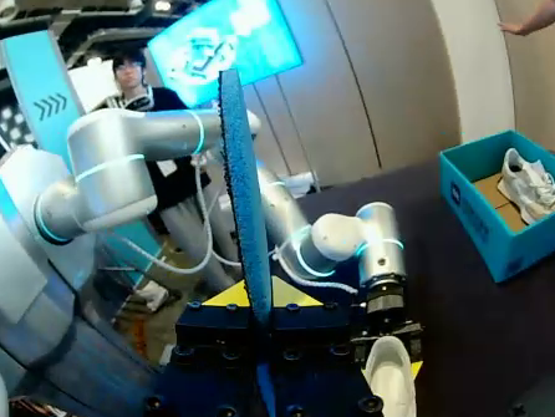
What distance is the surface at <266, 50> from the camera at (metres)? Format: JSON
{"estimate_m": 1.378}
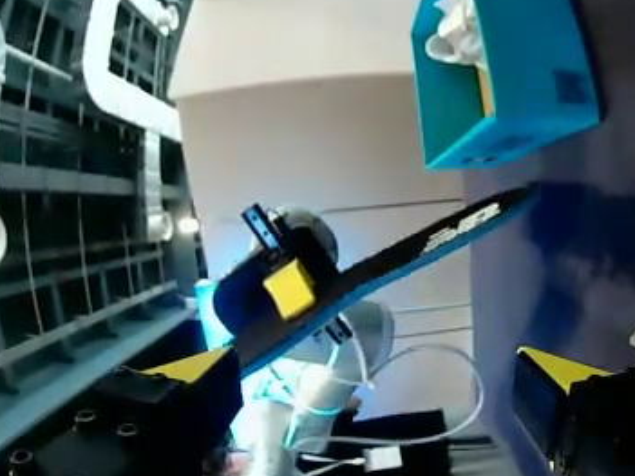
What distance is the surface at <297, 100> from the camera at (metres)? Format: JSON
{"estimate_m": 1.667}
